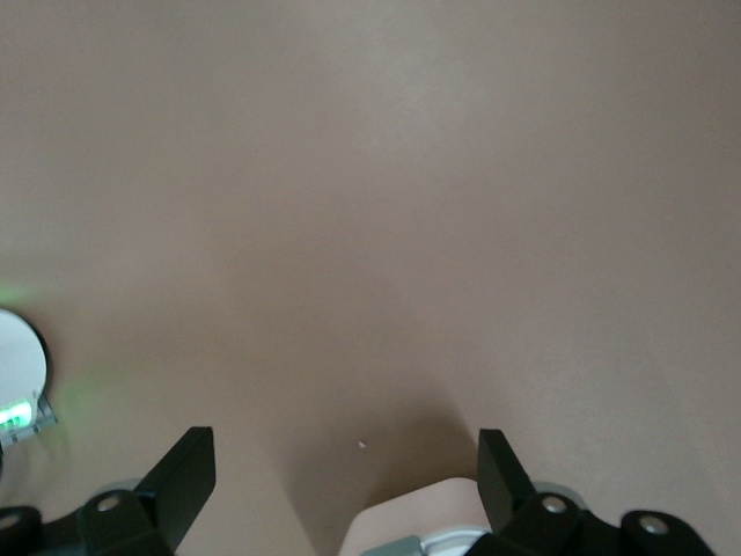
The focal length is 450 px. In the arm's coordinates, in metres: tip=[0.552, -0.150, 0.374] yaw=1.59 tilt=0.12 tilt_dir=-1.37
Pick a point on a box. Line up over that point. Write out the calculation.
Box: at (424, 521)
Where the gripper would land: (403, 300)
Error right in the image ≈ 0.025 m
Error up in the image ≈ -0.216 m
Image right, in the arm's axes = (cos(yaw), sin(yaw)) = (cos(1.59), sin(1.59)) = (-0.019, 1.000)
Image up, in the arm's axes = (-sin(yaw), cos(yaw)) = (-1.000, -0.019)
Move = error right × image right + error up × image up = 0.025 × (-0.019, 1.000) + (-0.216) × (-1.000, -0.019) = (0.216, 0.029) m
Target = tip + move = (0.552, -0.150) + (0.216, 0.029) = (0.768, -0.121) m
Distance to move = √(0.216² + 0.029²) = 0.218 m
Lined up to begin with (within 0.02 m)? 0.218 ≥ 0.02, so no
